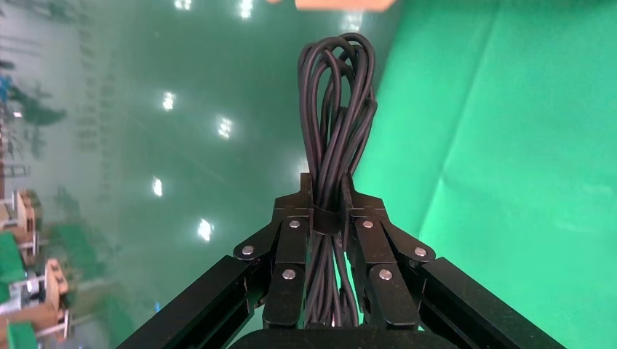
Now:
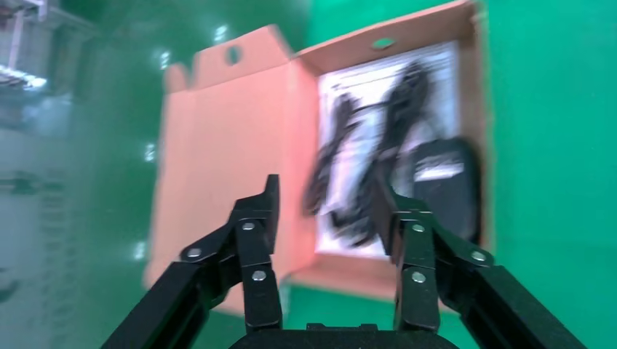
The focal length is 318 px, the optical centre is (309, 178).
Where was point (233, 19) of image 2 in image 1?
out of view
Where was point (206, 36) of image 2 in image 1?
out of view
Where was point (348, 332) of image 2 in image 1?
on the gripper
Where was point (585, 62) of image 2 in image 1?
out of view
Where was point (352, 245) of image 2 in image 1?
out of view
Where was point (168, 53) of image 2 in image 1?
out of view
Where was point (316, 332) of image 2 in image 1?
on the gripper
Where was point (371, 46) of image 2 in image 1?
out of view
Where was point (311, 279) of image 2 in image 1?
out of view
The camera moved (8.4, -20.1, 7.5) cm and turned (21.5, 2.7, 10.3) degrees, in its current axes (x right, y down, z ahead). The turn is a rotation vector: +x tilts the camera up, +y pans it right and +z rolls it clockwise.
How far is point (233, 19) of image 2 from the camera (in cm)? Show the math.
In image 1: out of view, so can't triangulate
Estimated depth ≈ 44.8 cm
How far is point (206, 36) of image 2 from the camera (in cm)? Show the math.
In image 1: out of view, so can't triangulate
Estimated depth ≈ 48.1 cm
